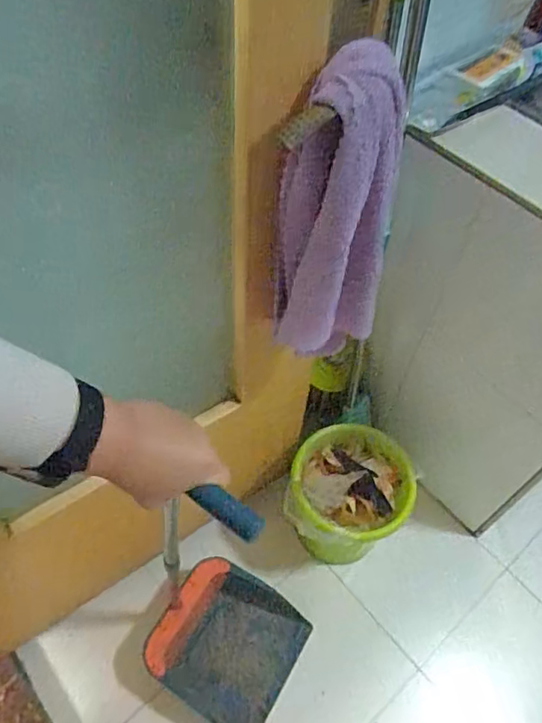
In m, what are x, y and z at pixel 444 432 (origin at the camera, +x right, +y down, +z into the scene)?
(0.352, 0.143, 1.149)

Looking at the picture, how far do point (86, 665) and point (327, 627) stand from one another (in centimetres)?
47.3

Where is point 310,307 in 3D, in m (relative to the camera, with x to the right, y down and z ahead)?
(0.044, -0.061, 0.637)

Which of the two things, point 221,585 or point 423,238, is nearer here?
point 423,238

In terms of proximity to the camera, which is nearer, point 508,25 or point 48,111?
point 48,111

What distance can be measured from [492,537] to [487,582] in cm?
9.4

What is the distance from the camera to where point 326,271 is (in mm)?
588

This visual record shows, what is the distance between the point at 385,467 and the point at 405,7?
2.439 ft

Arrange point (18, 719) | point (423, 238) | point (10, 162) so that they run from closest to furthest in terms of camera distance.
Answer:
point (10, 162) < point (423, 238) < point (18, 719)

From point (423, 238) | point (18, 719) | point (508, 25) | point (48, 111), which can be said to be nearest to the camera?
point (48, 111)

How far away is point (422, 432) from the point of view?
46.34 inches

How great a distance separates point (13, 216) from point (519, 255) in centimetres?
70.7

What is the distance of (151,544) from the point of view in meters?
1.071

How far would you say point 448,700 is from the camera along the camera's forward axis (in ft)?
3.569

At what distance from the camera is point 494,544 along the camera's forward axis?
1230mm

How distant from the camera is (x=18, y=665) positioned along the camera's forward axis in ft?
3.514

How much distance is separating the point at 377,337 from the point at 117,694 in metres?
0.833

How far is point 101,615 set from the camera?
115.0 centimetres

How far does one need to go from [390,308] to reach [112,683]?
877 millimetres

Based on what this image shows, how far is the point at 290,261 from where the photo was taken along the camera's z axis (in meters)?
0.600

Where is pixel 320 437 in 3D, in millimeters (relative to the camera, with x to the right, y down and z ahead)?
(97, 148, 1105)

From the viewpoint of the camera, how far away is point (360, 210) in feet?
1.726

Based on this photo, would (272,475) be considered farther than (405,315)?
Yes
